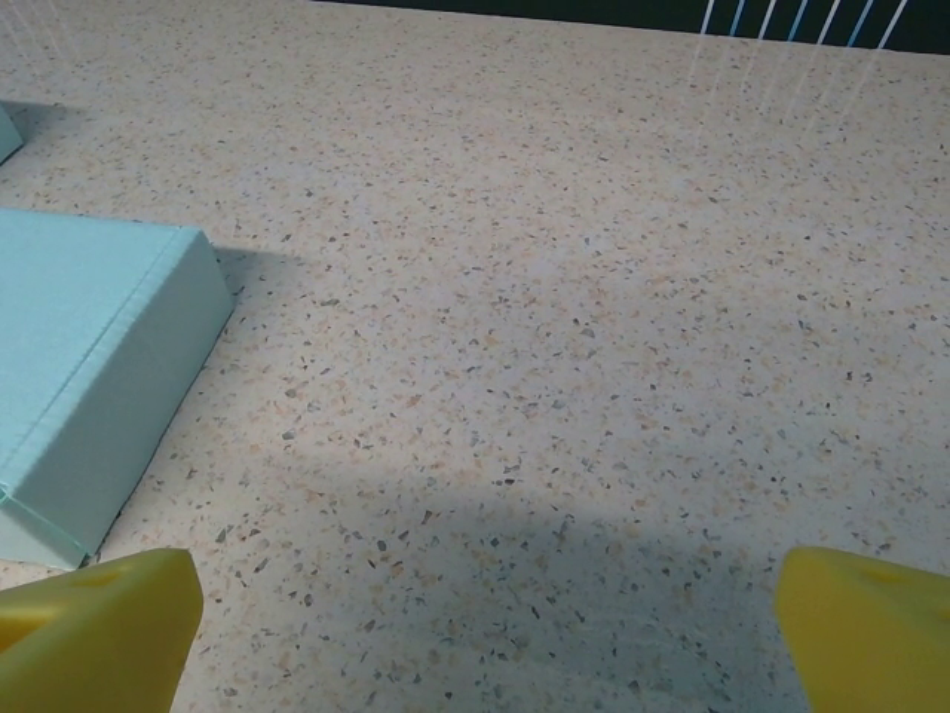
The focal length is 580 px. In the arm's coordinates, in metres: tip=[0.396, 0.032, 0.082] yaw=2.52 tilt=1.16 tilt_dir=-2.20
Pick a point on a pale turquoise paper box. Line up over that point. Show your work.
Pale turquoise paper box: at (116, 308)
Where the gripper would land: (480, 678)
Gap right in the image ≈ -0.109 m
Gap up in the image ≈ 0.090 m
Image right, in the arm's axes = (cos(yaw), sin(yaw)) = (cos(2.52), sin(2.52)) = (-0.813, 0.582)
Image up, in the arm's axes = (-sin(yaw), cos(yaw)) = (-0.582, -0.813)
Move = gap right × image right + gap up × image up = -0.109 × (-0.813, 0.582) + 0.090 × (-0.582, -0.813) = (0.036, -0.137) m
Goal = tip + move = (0.396, 0.032) + (0.036, -0.137) = (0.432, -0.105) m
Distance to move = √(0.036² + (-0.137)²) = 0.142 m
Lined up before the move (within 0.02 m)? 0.142 ≥ 0.02, so no
